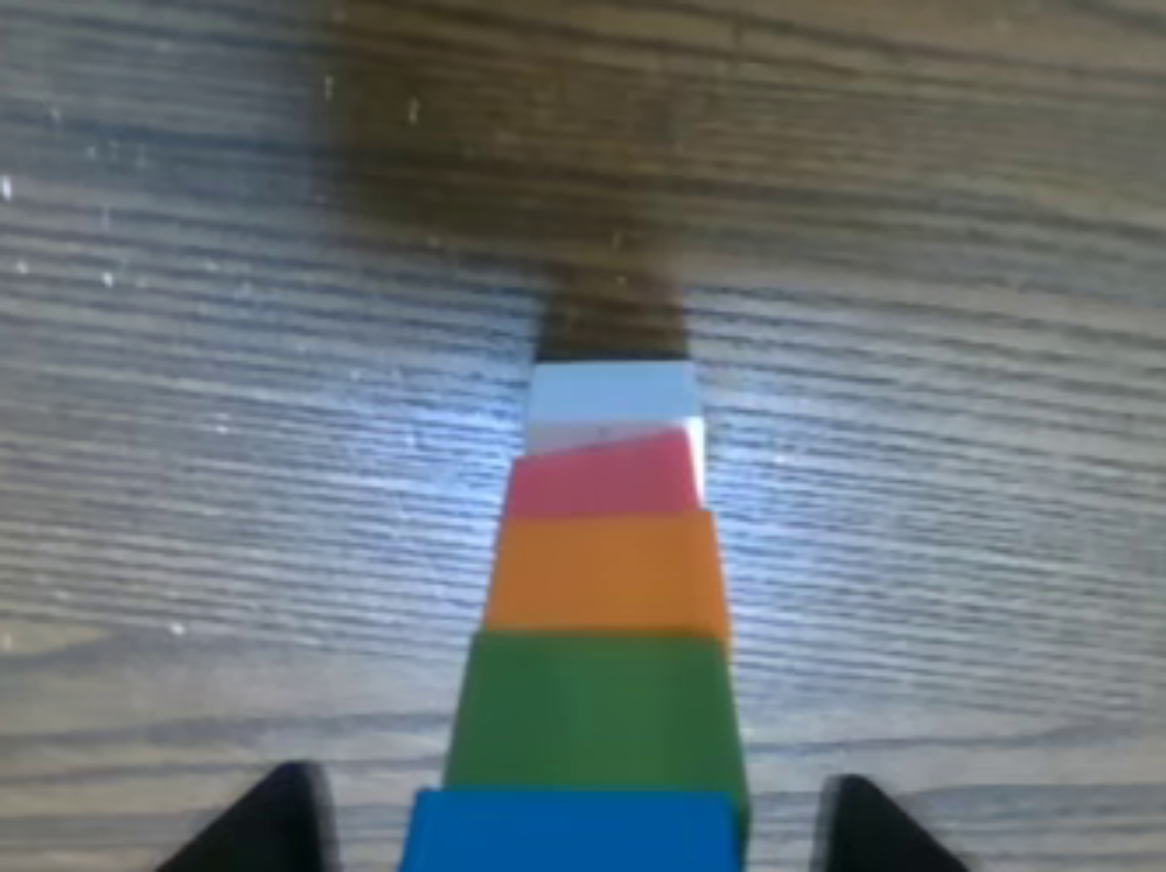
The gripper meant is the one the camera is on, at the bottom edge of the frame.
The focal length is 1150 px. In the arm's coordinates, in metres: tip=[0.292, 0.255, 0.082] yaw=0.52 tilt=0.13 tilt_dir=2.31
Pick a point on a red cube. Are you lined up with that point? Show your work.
Red cube: at (607, 471)
Where the gripper would land: (594, 448)
Offset right in the picture: about 0.002 m
Offset up in the picture: about 0.012 m
Picture right, in the arm's axes = (cos(yaw), sin(yaw)) = (cos(0.52), sin(0.52)) = (0.868, 0.497)
Picture up, in the arm's axes = (-sin(yaw), cos(yaw)) = (-0.497, 0.868)
Move = offset right * picture right + offset up * picture up = 0.002 * (0.868, 0.497) + 0.012 * (-0.497, 0.868) = (-0.004, 0.011) m
Target = tip + move = (0.292, 0.255) + (-0.004, 0.011) = (0.288, 0.266) m
Length of the move = sqrt((-0.004)^2 + 0.011^2) = 0.012 m
Lined up (within 0.02 m)? 0.012 < 0.02, so yes
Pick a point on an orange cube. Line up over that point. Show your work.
Orange cube: at (607, 572)
Where the gripper would land: (594, 448)
Offset right in the picture: about 0.003 m
Offset up in the picture: about 0.009 m (as if seen from straight overhead; perspective puts the point's pixel below the landing spot)
Picture right, in the arm's axes = (cos(yaw), sin(yaw)) = (cos(0.52), sin(0.52)) = (0.868, 0.497)
Picture up, in the arm's axes = (-sin(yaw), cos(yaw)) = (-0.497, 0.868)
Move = offset right * picture right + offset up * picture up = 0.003 * (0.868, 0.497) + 0.009 * (-0.497, 0.868) = (-0.002, 0.009) m
Target = tip + move = (0.292, 0.255) + (-0.002, 0.009) = (0.290, 0.264) m
Length of the move = sqrt((-0.002)^2 + 0.009^2) = 0.009 m
Lined up already (within 0.02 m)? 0.009 < 0.02, so yes
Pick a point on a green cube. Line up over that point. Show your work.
Green cube: at (590, 712)
Where the gripper would land: (594, 448)
Offset right in the picture: about 0.001 m
Offset up in the picture: about 0.006 m (as if seen from straight overhead; perspective puts the point's pixel below the landing spot)
Picture right, in the arm's axes = (cos(yaw), sin(yaw)) = (cos(0.52), sin(0.52)) = (0.868, 0.497)
Picture up, in the arm's axes = (-sin(yaw), cos(yaw)) = (-0.497, 0.868)
Move = offset right * picture right + offset up * picture up = 0.001 * (0.868, 0.497) + 0.006 * (-0.497, 0.868) = (-0.002, 0.006) m
Target = tip + move = (0.292, 0.255) + (-0.002, 0.006) = (0.290, 0.261) m
Length of the move = sqrt((-0.002)^2 + 0.006^2) = 0.006 m
Lined up already (within 0.02 m)? 0.006 < 0.02, so yes
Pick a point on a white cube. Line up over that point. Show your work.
White cube: at (614, 393)
Where the gripper would land: (594, 448)
Offset right in the picture: about 0.003 m
Offset up in the picture: about 0.014 m
Picture right, in the arm's axes = (cos(yaw), sin(yaw)) = (cos(0.52), sin(0.52)) = (0.868, 0.497)
Picture up, in the arm's axes = (-sin(yaw), cos(yaw)) = (-0.497, 0.868)
Move = offset right * picture right + offset up * picture up = 0.003 * (0.868, 0.497) + 0.014 * (-0.497, 0.868) = (-0.004, 0.014) m
Target = tip + move = (0.292, 0.255) + (-0.004, 0.014) = (0.288, 0.269) m
Length of the move = sqrt((-0.004)^2 + 0.014^2) = 0.015 m
Lined up already (within 0.02 m)? 0.015 < 0.02, so yes
